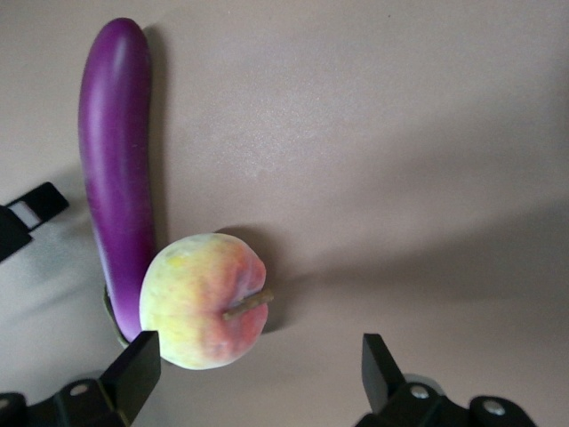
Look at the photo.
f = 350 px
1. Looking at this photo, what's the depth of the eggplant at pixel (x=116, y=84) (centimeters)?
Around 20.3 centimeters.
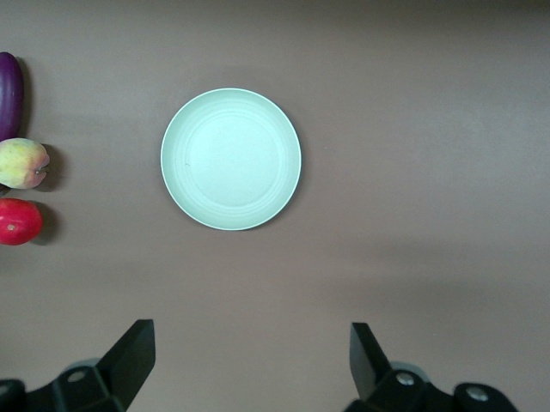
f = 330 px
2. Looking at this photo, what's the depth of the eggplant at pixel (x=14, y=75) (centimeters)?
Around 52.2 centimeters.
